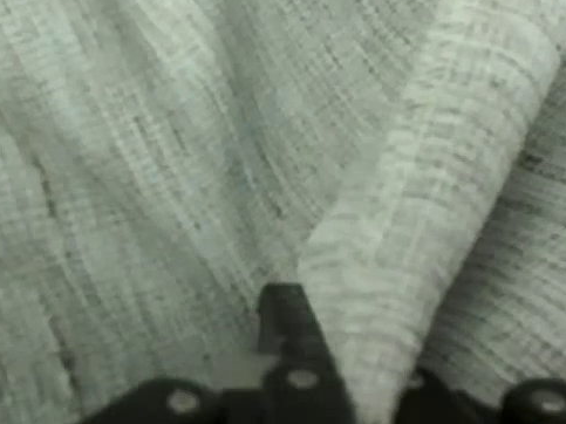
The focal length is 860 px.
> How long would a straight line from the spot at pixel (343, 373) to the spot at pixel (178, 405) be?
1. 11 cm
2. 6 cm
3. 3 cm
4. 22 cm
3
> How long would a straight line from the spot at pixel (304, 306) to the spot at pixel (552, 414) be?
1. 3 cm
2. 5 cm
2
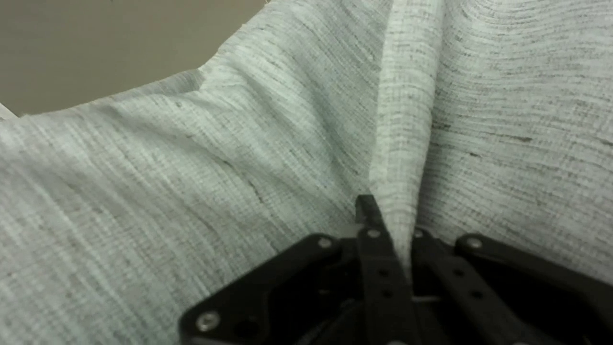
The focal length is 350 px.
> How long would a straight line from the spot at pixel (546, 271) to the spot at pixel (435, 183) be?
1. 7 cm
2. 4 cm
3. 11 cm
4. 17 cm
1
> How long would a straight line from the spot at pixel (200, 319) to the spot at pixel (30, 71) be?
1. 166 cm
2. 97 cm
3. 485 cm
4. 284 cm
1
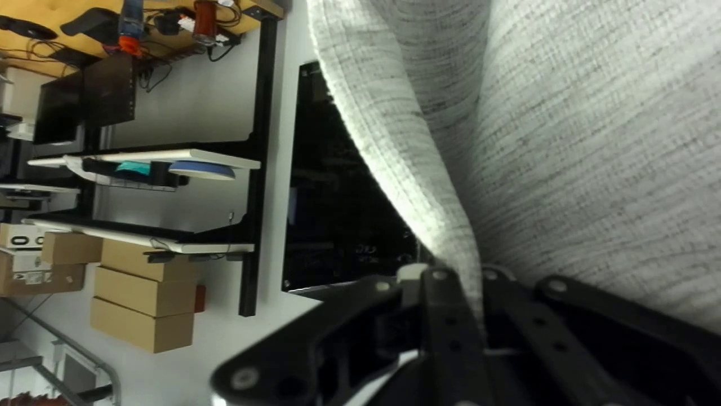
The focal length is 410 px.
> How long would a straight line from the spot at pixel (252, 204) to the spot at pixel (319, 276) be?
1. 70 cm
2. 120 cm
3. 208 cm
4. 40 cm
4
> How long would a straight line from the spot at pixel (345, 190) to the spot at pixel (4, 107) be?
1. 246 cm
2. 801 cm
3. 444 cm
4. 136 cm
1
